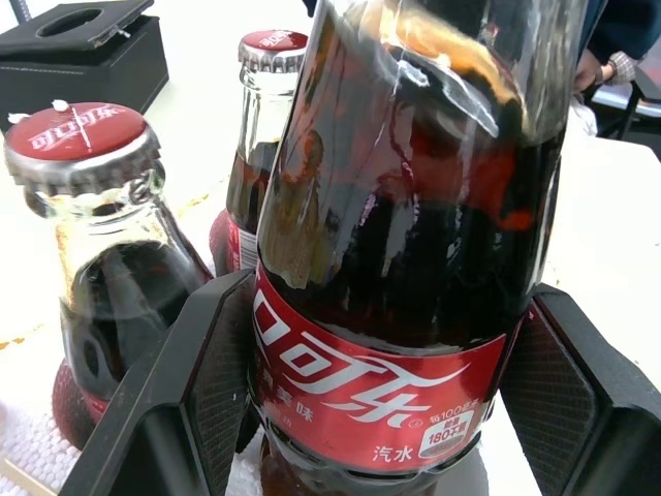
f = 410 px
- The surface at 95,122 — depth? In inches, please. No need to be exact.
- 4 in
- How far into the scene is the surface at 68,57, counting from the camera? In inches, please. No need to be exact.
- 15 in
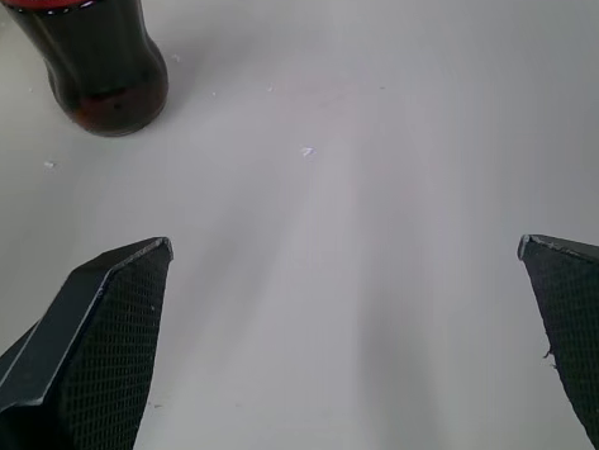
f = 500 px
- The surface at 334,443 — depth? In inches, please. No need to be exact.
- 7 in
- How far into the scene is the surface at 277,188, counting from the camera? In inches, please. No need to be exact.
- 9 in
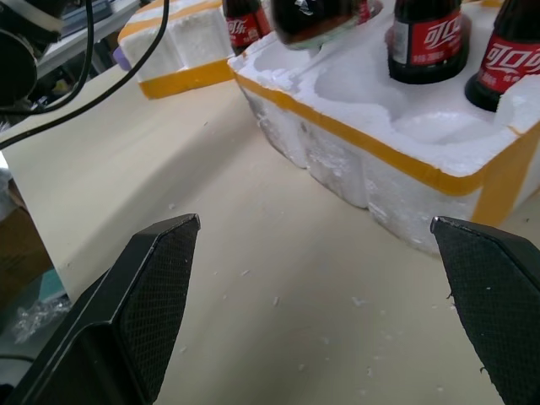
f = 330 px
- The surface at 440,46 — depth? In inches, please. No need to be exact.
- 10 in
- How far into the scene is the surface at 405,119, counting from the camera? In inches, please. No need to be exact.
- 10 in
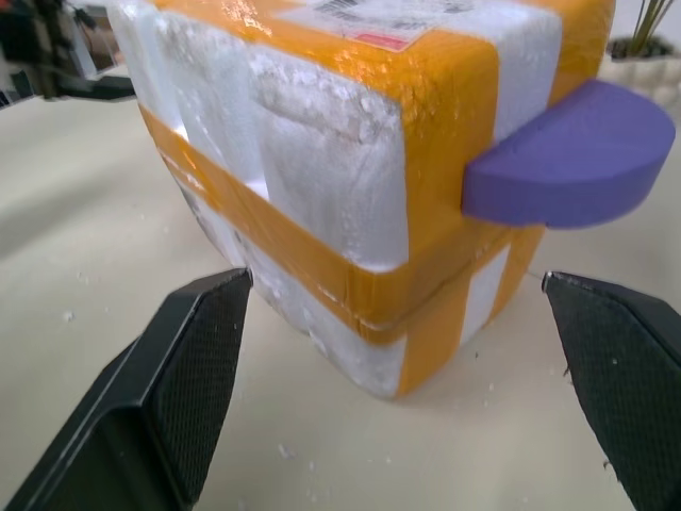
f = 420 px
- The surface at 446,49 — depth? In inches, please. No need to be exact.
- 4 in
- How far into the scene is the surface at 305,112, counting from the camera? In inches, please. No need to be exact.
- 5 in
